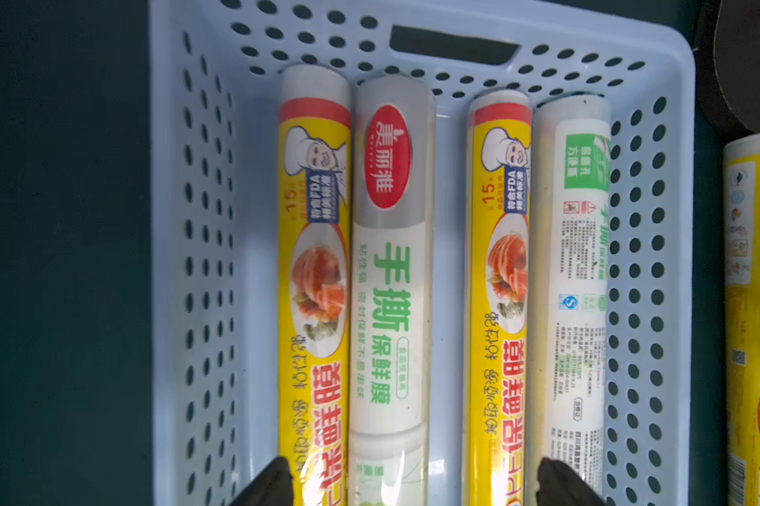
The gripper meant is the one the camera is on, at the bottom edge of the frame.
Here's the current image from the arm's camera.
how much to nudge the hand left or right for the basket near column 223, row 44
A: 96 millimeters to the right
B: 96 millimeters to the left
B
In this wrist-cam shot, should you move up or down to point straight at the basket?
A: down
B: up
B
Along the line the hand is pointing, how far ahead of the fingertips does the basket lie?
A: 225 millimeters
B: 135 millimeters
B
